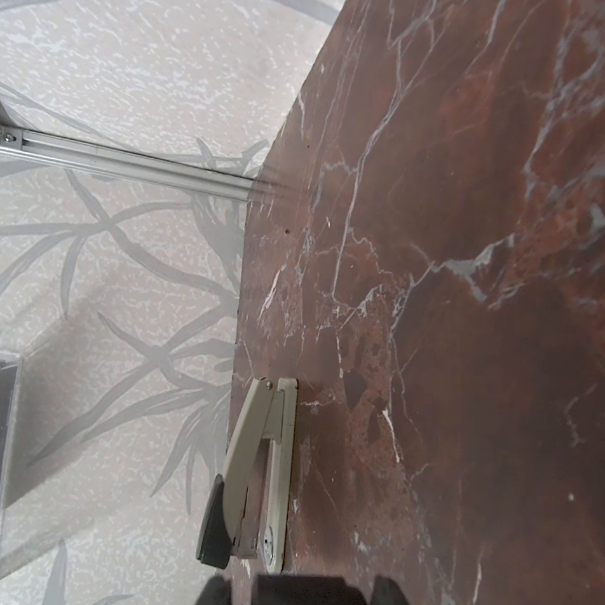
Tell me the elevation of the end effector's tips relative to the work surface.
7.6 cm
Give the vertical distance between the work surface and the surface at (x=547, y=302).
0.0 cm
